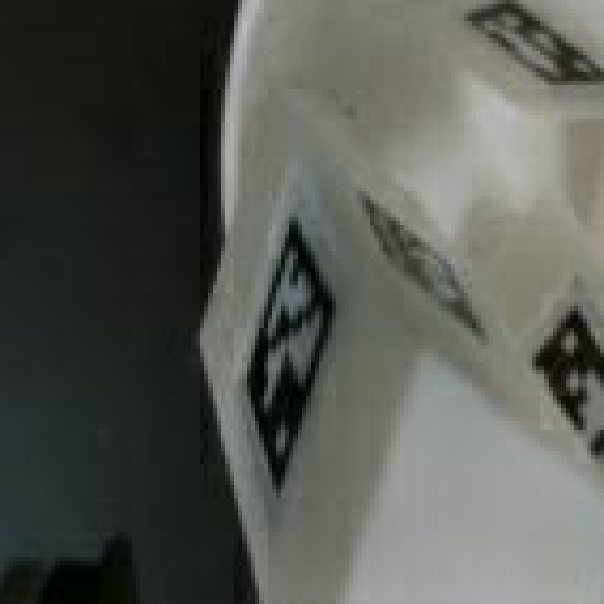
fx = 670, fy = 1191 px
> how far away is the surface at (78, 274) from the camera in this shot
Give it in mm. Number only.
186
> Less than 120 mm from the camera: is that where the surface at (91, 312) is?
No
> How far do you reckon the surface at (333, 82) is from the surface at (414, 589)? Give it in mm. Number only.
97
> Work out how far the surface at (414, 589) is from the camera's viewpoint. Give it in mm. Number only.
90
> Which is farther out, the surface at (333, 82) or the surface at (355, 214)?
surface at (333, 82)
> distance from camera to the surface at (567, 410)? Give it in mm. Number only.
130
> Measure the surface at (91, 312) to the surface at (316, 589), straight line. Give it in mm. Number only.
112
